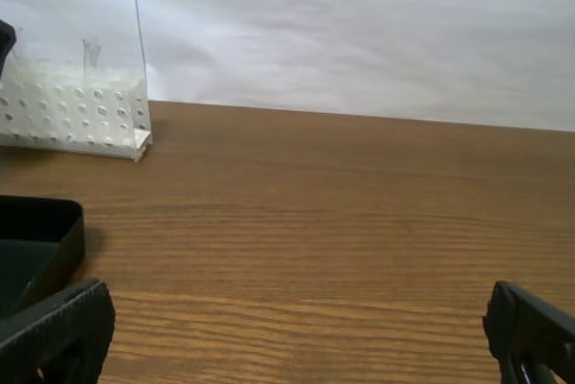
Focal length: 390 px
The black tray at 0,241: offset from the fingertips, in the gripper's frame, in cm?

Shift 26.3 centimeters left, 13.1 centimeters down and 19.2 centimeters forward.

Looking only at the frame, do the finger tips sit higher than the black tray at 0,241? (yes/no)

No.

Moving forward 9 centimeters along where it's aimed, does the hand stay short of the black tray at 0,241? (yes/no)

Yes.

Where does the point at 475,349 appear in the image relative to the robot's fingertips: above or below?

In the image, the point at 475,349 is below the robot's fingertips.

